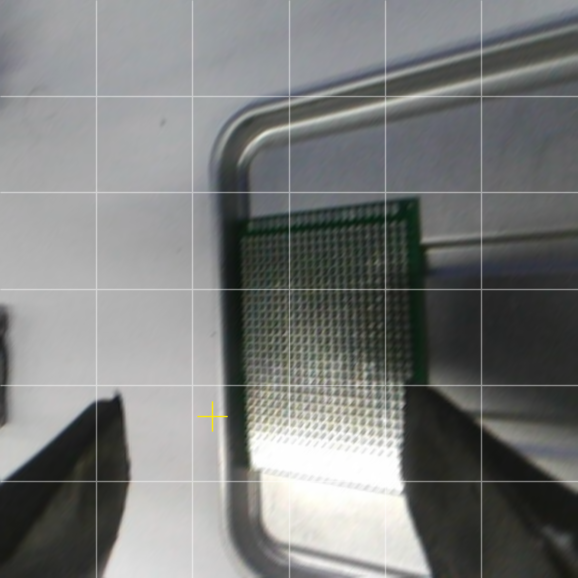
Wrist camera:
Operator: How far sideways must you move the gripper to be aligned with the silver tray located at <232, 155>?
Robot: Left 10 mm.
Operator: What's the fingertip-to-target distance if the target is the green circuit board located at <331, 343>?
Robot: 61 mm.
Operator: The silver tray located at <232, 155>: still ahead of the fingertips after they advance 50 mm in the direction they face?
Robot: Yes.
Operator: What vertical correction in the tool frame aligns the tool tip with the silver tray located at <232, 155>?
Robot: Up 40 mm.
